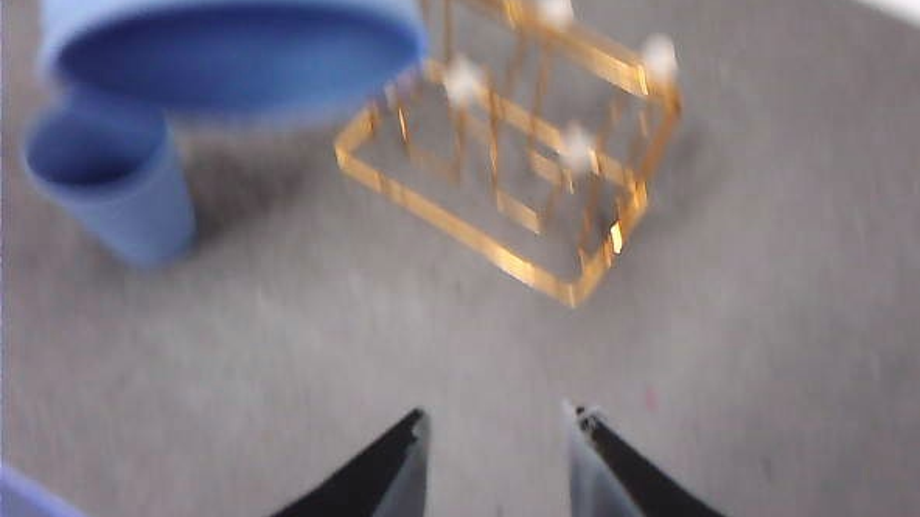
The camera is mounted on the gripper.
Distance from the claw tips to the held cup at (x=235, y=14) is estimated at 201 mm.
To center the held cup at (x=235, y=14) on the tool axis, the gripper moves 99 mm to the left and 74 mm up.
